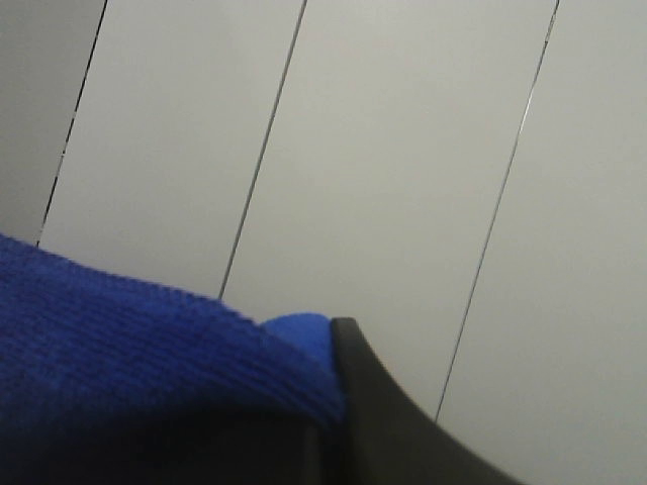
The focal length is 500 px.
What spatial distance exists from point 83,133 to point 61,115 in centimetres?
3.8

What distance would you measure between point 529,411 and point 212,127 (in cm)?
50.3

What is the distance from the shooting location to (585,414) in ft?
1.941

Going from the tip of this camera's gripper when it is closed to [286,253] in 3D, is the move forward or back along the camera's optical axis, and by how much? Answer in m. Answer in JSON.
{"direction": "forward", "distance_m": 0.491}

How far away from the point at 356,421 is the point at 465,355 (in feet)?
1.840

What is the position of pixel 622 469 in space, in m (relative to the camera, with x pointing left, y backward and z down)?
(-0.347, -0.592, 0.284)

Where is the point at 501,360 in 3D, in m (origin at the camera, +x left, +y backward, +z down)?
(-0.209, -0.596, 0.158)

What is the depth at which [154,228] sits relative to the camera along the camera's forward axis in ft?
2.055

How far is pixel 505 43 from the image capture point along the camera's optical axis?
59.6 centimetres

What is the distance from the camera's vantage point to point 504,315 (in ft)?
1.950

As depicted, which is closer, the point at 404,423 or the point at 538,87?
the point at 404,423

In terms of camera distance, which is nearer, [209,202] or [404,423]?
[404,423]

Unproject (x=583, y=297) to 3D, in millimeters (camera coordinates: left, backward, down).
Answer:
(-301, -591, 84)

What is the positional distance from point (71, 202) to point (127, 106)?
13.8 centimetres

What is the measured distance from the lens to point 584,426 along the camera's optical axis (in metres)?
0.592

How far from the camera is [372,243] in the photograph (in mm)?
603

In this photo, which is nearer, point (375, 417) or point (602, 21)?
point (375, 417)

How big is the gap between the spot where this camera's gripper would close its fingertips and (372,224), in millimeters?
487

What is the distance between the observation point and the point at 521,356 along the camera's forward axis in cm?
59.5

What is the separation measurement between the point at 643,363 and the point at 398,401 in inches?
25.05

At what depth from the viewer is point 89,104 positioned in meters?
0.621

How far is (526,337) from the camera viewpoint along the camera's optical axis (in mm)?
594

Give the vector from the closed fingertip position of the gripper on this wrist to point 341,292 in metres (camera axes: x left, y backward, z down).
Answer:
(-0.021, -0.487, 0.050)

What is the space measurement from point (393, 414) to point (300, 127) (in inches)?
21.65

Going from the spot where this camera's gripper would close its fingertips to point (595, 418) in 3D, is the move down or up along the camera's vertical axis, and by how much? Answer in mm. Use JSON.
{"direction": "down", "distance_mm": 193}
